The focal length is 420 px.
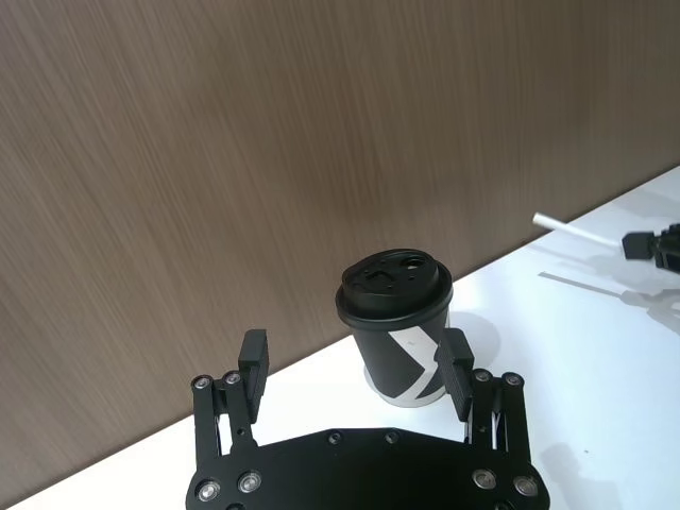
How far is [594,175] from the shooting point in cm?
53.3

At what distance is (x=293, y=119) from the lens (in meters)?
0.352

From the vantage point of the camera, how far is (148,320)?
35.0 cm

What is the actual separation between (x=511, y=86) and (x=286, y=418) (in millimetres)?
398

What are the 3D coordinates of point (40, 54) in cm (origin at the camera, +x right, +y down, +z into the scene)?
(-19.4, -13.2, 27.0)

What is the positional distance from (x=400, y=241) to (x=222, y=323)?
0.636 feet

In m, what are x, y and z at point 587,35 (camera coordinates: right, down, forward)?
(0.275, -0.246, 0.459)

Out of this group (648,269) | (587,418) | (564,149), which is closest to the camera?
(587,418)

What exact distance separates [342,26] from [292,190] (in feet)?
0.469

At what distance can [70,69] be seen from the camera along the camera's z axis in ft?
0.914

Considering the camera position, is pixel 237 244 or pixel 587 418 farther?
pixel 237 244

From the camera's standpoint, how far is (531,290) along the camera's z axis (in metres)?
0.425

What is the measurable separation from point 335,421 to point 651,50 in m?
0.572

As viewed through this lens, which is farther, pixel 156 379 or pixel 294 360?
pixel 294 360

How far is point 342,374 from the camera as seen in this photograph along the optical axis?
388 mm

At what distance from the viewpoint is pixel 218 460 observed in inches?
4.68

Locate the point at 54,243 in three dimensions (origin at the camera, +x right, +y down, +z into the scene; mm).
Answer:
(-209, -10, 305)

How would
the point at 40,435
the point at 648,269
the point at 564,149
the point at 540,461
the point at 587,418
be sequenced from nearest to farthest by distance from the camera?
the point at 540,461 < the point at 587,418 < the point at 40,435 < the point at 648,269 < the point at 564,149

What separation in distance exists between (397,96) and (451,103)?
6.2cm

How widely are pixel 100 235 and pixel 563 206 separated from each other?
0.514m

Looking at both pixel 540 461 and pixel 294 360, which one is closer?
pixel 540 461

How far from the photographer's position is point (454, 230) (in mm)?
461

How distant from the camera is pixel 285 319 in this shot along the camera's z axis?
40.5 cm
